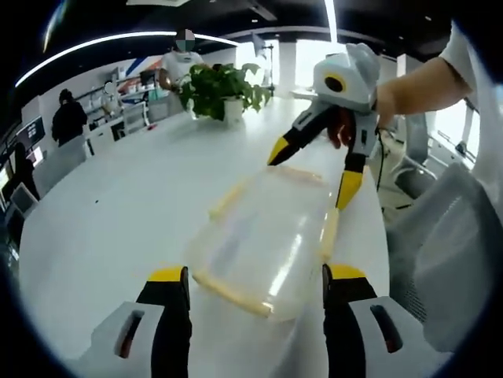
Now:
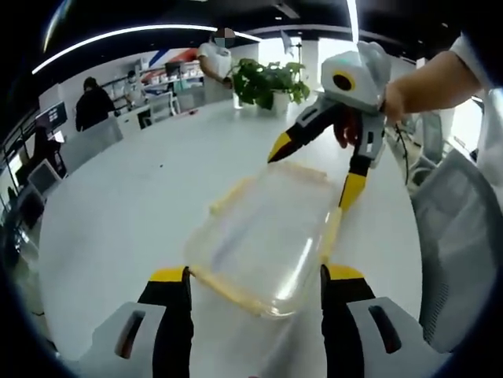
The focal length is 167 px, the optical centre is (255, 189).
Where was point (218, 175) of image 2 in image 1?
[134, 215]
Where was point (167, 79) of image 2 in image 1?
[144, 87]
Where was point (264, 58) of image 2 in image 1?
[241, 63]
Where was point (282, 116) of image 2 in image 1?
[236, 126]
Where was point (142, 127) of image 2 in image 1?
[116, 139]
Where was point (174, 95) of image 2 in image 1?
[146, 105]
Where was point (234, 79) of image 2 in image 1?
[183, 89]
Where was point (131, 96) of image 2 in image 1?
[109, 106]
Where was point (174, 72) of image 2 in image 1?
[149, 81]
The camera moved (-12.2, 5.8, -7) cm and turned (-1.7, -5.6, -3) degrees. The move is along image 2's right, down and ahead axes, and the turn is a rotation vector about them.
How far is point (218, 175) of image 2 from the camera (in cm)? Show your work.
Match in image 1: (134, 215)
Lens distortion: too large to triangulate
Depth ≈ 33.7 cm
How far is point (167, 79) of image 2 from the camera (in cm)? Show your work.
Match in image 1: (144, 87)
Lens distortion: too large to triangulate
Depth ≈ 363.6 cm
